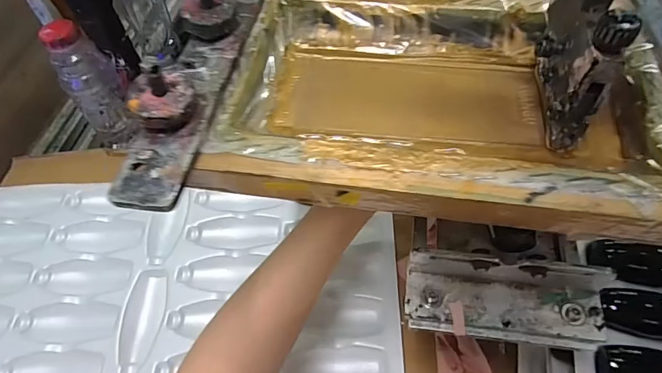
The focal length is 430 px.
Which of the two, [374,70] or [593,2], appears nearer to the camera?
[593,2]

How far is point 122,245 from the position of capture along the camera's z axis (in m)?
0.524

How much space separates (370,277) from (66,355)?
326 millimetres

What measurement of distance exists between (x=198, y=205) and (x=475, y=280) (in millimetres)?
357

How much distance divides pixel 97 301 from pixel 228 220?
6.43 inches

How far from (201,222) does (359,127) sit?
1.121 feet

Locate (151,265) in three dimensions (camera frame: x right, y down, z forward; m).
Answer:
(-0.207, 0.090, 0.509)

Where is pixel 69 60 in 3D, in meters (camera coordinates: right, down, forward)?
(-0.306, -0.149, 0.510)

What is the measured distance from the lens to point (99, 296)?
1.617 feet

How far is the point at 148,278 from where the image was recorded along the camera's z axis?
50.1 centimetres

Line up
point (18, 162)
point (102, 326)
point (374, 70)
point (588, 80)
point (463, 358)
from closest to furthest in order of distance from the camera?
1. point (588, 80)
2. point (374, 70)
3. point (463, 358)
4. point (102, 326)
5. point (18, 162)

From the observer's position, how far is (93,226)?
1.777 ft

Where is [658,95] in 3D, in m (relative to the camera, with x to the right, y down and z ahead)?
(0.168, -0.047, 0.215)

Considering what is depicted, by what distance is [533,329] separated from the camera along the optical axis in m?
0.310

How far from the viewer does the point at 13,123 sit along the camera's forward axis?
0.806m

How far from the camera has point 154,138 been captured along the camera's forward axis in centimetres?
21.6

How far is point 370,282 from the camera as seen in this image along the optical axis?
482 millimetres

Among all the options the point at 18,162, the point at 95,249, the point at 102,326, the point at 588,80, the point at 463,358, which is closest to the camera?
the point at 588,80

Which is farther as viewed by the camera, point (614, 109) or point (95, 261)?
point (95, 261)

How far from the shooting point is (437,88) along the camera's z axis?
0.847 feet

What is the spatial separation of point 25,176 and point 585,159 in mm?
716

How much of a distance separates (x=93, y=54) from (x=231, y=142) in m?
0.425
